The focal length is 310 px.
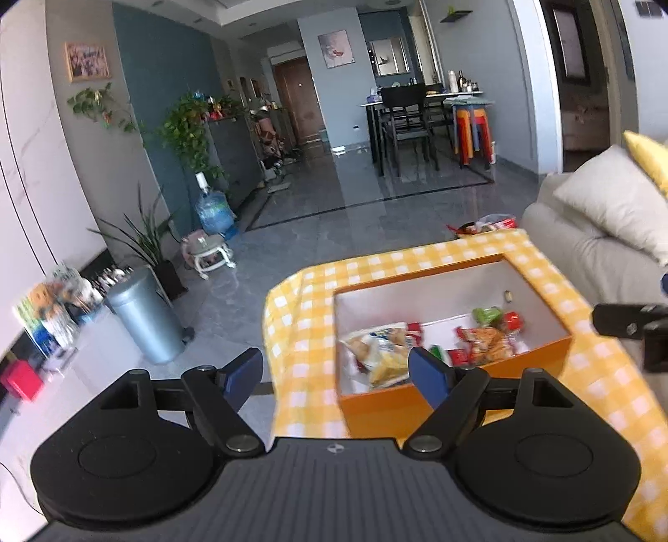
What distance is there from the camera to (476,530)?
0.114ft

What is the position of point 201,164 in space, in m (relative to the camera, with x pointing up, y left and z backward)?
(0.986, 1.149, -2.362)

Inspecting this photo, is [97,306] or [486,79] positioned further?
[486,79]

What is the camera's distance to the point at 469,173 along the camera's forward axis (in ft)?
8.303

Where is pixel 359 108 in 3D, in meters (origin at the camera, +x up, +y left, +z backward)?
(2.624, -0.366, -4.262)

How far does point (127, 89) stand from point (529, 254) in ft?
8.523

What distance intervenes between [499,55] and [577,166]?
1.264m

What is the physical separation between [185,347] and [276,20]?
465.5 centimetres

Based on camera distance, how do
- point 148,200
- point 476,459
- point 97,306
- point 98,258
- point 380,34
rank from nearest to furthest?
point 476,459 → point 97,306 → point 98,258 → point 148,200 → point 380,34

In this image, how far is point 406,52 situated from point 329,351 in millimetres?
5213

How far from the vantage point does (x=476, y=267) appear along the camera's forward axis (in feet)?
1.568

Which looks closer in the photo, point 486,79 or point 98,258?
point 98,258

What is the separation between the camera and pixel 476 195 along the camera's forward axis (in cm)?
206.5

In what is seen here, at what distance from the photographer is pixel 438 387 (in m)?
0.105

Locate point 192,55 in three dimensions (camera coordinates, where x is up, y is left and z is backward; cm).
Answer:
(252.0, 160.9, -256.1)

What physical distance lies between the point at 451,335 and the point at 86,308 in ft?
4.991

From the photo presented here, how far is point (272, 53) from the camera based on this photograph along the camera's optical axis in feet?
14.799

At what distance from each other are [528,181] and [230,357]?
2.491 m

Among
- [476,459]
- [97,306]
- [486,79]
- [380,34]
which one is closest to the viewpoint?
[476,459]

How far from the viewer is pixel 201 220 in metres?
2.311

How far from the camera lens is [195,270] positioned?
6.738 feet

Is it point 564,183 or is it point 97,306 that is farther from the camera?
point 97,306

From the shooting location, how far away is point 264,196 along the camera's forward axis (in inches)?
130.44
